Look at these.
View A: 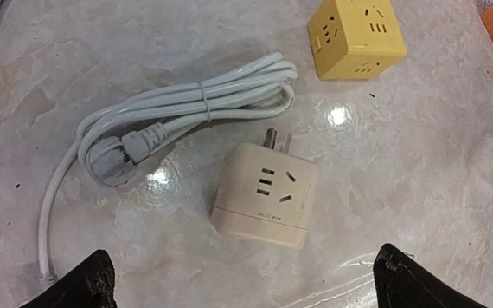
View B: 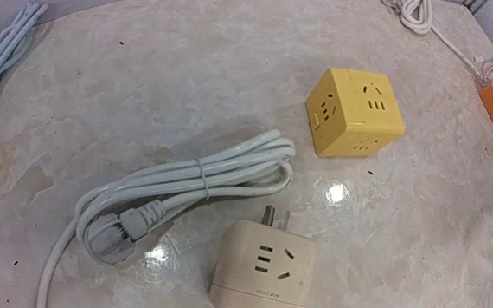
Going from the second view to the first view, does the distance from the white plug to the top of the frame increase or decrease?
decrease
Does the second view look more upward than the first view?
yes
